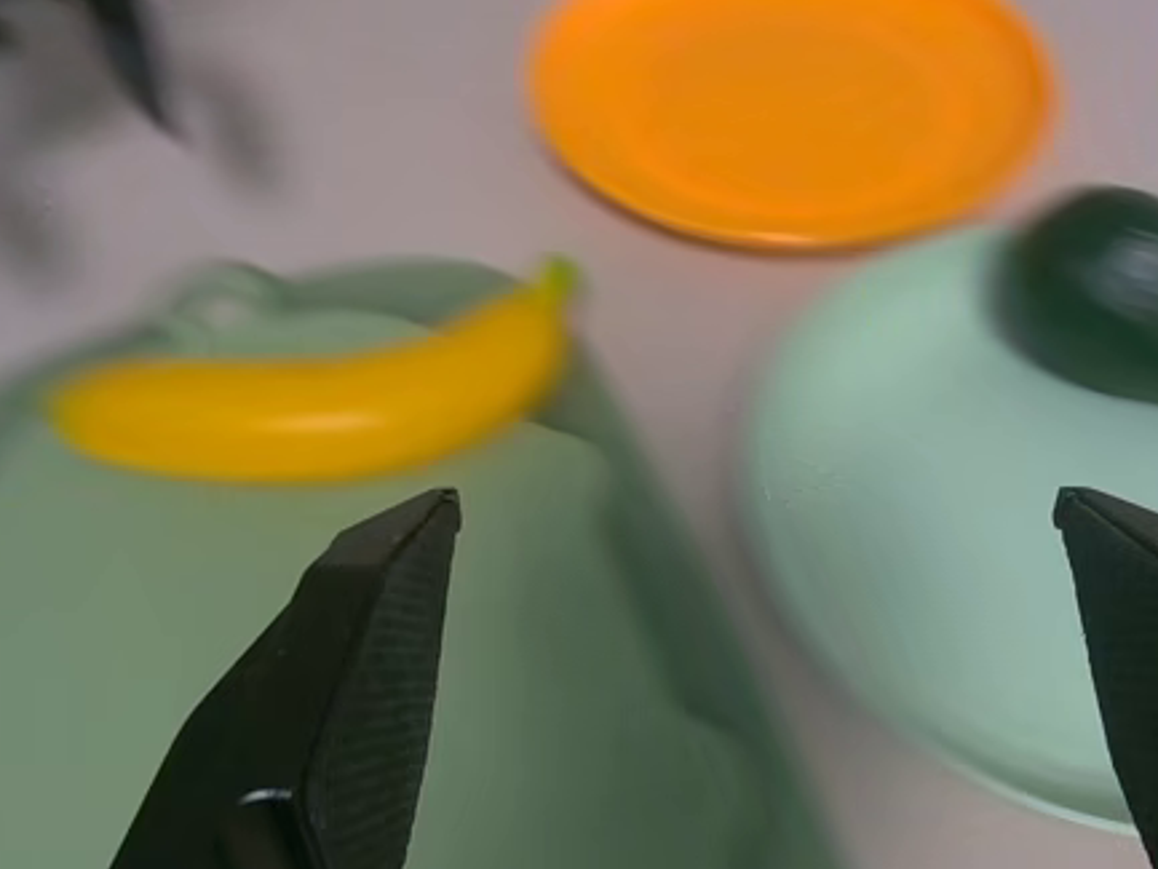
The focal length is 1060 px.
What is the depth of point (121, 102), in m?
0.40
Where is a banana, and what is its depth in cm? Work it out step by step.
Location: (383, 410)
Edge pixels: (89, 455), (569, 344)
Span in the image = √((569 − 89)² + (455 − 344)²) = 493 px
True span ≈ 14.1 cm
Depth = focal length × true span ÷ span in the image = 1060 × 14.1 ÷ 493 = 30.3 cm
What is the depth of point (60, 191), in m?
0.37
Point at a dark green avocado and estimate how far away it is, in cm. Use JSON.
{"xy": [1121, 292], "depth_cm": 29.7}
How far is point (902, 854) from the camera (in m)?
0.24
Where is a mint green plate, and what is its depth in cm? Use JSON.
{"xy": [913, 450], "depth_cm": 30.5}
